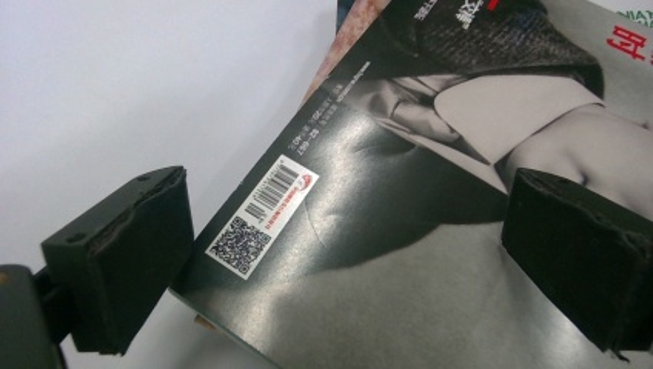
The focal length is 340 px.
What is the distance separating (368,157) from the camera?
0.12m

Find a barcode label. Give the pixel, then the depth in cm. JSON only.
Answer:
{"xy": [265, 209], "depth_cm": 10.4}

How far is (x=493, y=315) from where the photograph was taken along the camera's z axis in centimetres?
9.5

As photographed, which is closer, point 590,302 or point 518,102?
point 590,302

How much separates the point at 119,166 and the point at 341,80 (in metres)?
0.10

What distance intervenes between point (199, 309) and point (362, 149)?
7.0 cm

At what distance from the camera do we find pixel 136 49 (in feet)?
0.56

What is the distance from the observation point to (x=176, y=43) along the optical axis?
0.17 m

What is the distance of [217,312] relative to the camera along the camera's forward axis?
3.58 inches

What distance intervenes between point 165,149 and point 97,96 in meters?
0.05

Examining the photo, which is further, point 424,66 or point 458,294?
point 424,66

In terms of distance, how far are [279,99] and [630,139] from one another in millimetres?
147

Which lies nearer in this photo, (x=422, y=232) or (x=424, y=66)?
(x=422, y=232)

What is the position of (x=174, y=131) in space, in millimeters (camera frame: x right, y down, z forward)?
(-68, -24, 150)

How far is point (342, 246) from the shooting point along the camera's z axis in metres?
0.10

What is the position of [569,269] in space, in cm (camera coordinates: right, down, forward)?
(5.2, 1.9, 7.1)

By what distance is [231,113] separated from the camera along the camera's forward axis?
0.516ft

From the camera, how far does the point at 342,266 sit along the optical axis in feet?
0.32
